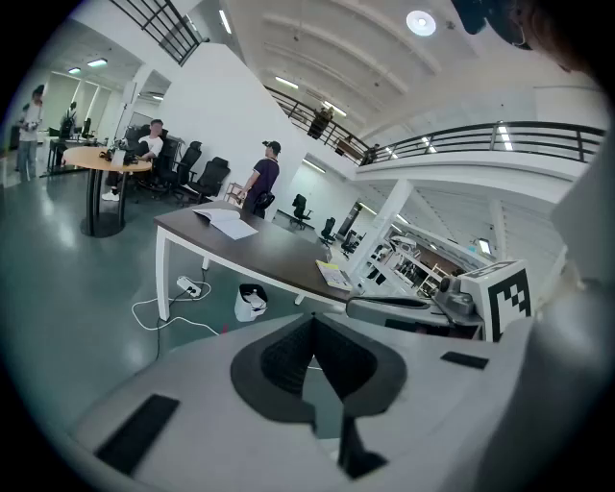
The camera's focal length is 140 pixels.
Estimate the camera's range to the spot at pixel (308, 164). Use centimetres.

529.1 centimetres

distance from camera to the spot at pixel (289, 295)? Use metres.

1.755 metres

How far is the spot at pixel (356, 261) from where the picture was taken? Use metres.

2.883 metres

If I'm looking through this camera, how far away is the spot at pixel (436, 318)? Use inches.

3.8 inches

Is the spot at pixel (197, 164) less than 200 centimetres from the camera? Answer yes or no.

no

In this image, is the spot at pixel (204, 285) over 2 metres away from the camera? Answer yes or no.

no

